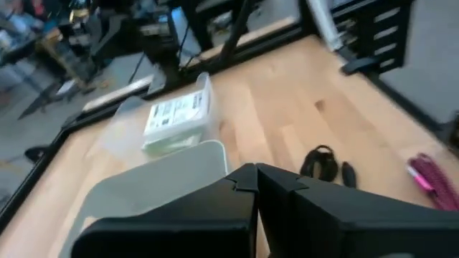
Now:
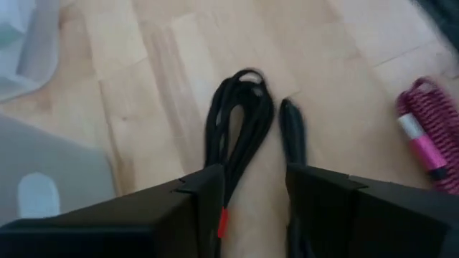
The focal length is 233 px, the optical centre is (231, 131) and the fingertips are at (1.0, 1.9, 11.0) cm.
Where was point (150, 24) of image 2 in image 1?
[269, 128]
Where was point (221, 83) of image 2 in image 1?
[308, 153]
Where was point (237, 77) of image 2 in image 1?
[316, 149]
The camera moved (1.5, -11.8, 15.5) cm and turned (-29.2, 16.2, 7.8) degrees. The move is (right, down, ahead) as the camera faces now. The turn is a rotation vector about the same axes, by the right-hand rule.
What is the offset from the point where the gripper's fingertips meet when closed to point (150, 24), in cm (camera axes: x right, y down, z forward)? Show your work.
Match in image 1: (269, 128)
Lens distortion: small
With the camera's turn undone = (269, 128) rotated by (29.2, -16.2, -7.8) degrees = (192, -5)
Disparity in x = 192 − 150 = 42 px
Pixels from centre = 192 − 231 = -39 px
Depth = (focal length × move right − pixels from centre × move ahead) ÷ disparity = (233 × 1.5 − (-39) × 15.5) ÷ 42 = (349.5 − (-604.5)) ÷ 42 = 954 ÷ 42 = 22.7 cm
Right of the camera = (x − centre x) × depth ÷ focal length = (150 − 231) × 22.7 ÷ 233 = -7.9 cm
Down from the camera = (y − centre y) × depth ÷ focal length = (24 − 131) × 22.7 ÷ 233 = -10.4 cm
Offset = (right, down, depth) − fingertips = (-7.9, -10.4, 22.7) − (1.0, 1.9, 11.0) = (-8.9, -12.3, 11.7) cm
Is that point where the fingertips would close? no
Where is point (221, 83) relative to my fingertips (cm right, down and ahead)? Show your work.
Match in image 1: (308, 153)
Lens distortion: small
With the camera's turn undone = (308, 153) rotated by (29.2, -16.2, -7.8) degrees = (236, 23)
Disparity in y = 23 − 83 = -60 px
Pixels from centre = 23 − 131 = -108 px
Depth = (focal length × move down − pixels from centre × move ahead) ÷ disparity = (233 × (-11.8) − (-108) × 15.5) ÷ (-60) = (-2749.4 − (-1674)) ÷ (-60) = -1075.4 ÷ (-60) = 17.9 cm
Right of the camera = (x − centre x) × depth ÷ focal length = (221 − 231) × 17.9 ÷ 233 = -0.8 cm
Down from the camera = (y − centre y) × depth ÷ focal length = (83 − 131) × 17.9 ÷ 233 = -3.7 cm
Offset = (right, down, depth) − fingertips = (-0.8, -3.7, 17.9) − (1.0, 1.9, 11.0) = (-1.8, -5.6, 6.9) cm
Is that point where the fingertips would close? no
